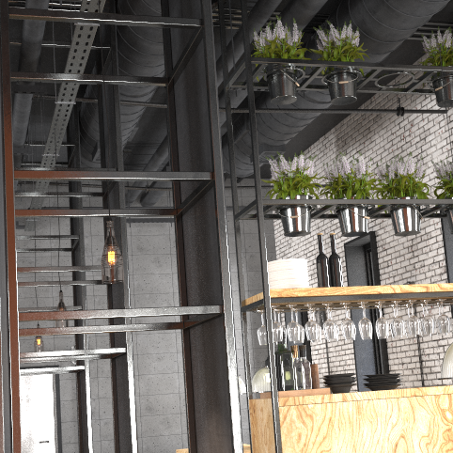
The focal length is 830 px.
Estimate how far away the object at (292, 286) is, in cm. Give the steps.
Edges: (269, 287), (308, 284)
Physical size ≈ 30.3 cm
Size in pixels = sqrt((308 - 269)^2 + (287 - 284)^2) = 39 px
Depth = focal length * physical size / size in pixels = 830 * 30.3 / 39 = 644.8 cm
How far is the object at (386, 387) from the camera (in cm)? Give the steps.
Edges: (368, 389), (400, 384)
Physical size ≈ 25.1 cm
Size in pixels = sqrt((400 - 368)^2 + (389 - 384)^2) = 32 px
Depth = focal length * physical size / size in pixels = 830 * 25.1 / 32 = 651.0 cm
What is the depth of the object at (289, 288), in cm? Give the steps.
Edges: (270, 288), (308, 287)
Physical size ≈ 29.7 cm
Size in pixels = sqrt((308 - 270)^2 + (288 - 287)^2) = 38 px
Depth = focal length * physical size / size in pixels = 830 * 29.7 / 38 = 648.7 cm
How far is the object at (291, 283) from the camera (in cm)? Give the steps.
Edges: (269, 284), (309, 282)
Physical size ≈ 30.9 cm
Size in pixels = sqrt((309 - 269)^2 + (284 - 282)^2) = 40 px
Depth = focal length * physical size / size in pixels = 830 * 30.9 / 40 = 641.2 cm
